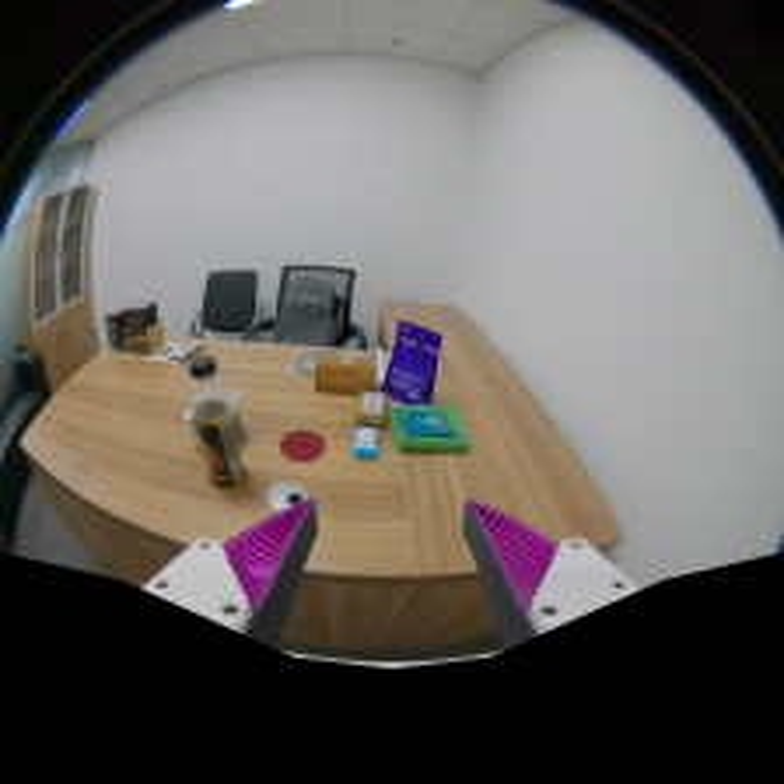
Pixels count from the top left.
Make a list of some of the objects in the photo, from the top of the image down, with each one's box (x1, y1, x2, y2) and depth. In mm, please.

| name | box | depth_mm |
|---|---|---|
| black office chair | [256, 266, 368, 350] | 1465 |
| black office chair | [189, 270, 259, 340] | 1622 |
| purple bag | [385, 322, 441, 406] | 747 |
| small brown box | [122, 322, 164, 354] | 751 |
| small brown box | [315, 354, 378, 396] | 745 |
| clear bottle | [189, 354, 245, 486] | 393 |
| small brown box | [354, 392, 385, 427] | 696 |
| blue packet | [396, 410, 455, 438] | 657 |
| small blue box | [354, 427, 378, 458] | 609 |
| red round coaster | [280, 430, 326, 462] | 585 |
| white round disc | [266, 480, 308, 511] | 471 |

